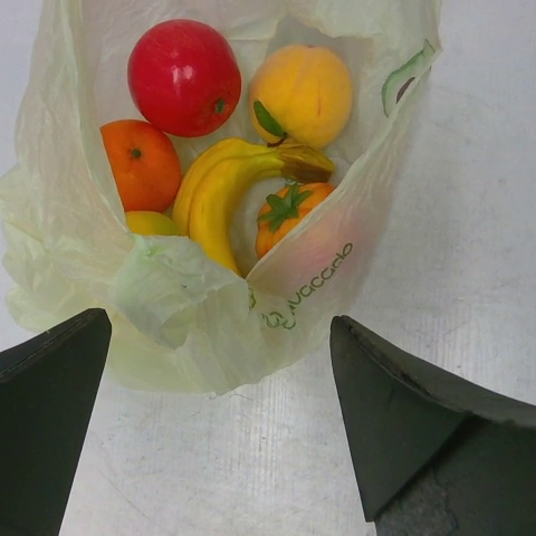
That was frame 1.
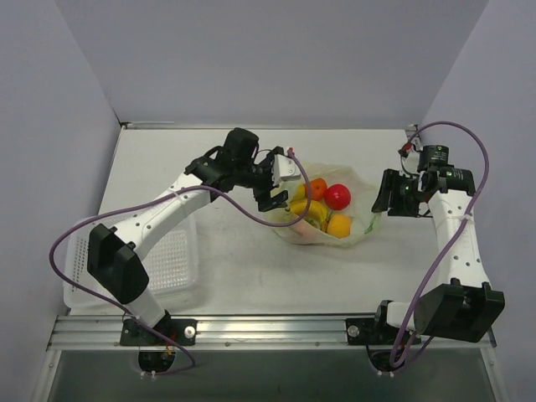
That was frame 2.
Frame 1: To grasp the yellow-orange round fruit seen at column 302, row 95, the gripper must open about 0.076 meters.
